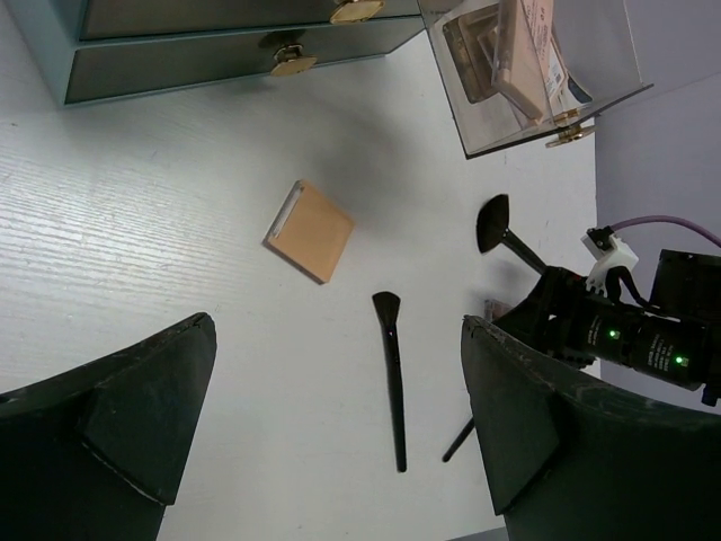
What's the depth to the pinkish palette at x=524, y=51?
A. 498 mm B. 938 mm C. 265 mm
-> C
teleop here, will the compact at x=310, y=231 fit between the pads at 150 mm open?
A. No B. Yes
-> B
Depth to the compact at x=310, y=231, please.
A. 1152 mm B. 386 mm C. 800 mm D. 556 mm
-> B
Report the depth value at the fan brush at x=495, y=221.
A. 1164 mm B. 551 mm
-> B
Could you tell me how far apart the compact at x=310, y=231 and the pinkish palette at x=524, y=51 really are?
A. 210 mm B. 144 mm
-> A
